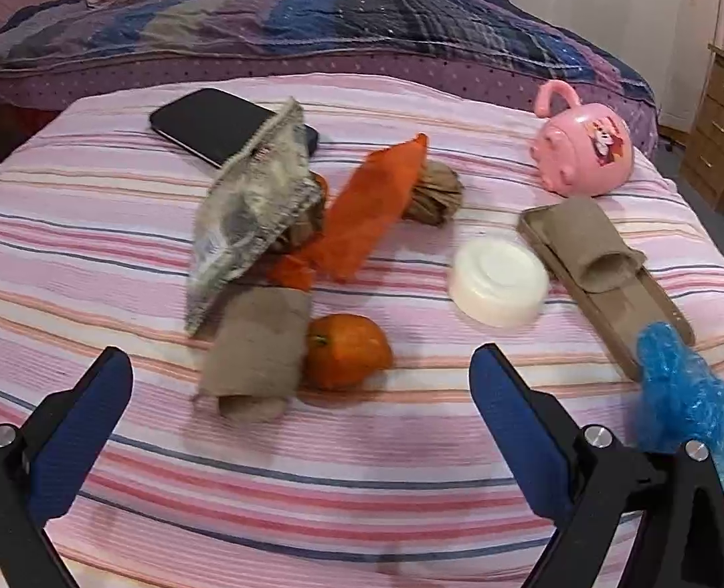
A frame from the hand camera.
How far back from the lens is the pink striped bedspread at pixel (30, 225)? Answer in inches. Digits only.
8.7
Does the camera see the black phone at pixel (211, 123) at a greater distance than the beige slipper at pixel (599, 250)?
Yep
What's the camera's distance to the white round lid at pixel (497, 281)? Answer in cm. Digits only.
21.6
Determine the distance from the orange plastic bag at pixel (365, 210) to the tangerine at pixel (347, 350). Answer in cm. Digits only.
9.8
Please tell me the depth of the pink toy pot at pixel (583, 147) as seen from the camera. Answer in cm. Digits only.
27.4
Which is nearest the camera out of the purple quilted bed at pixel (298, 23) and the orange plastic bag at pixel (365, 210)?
orange plastic bag
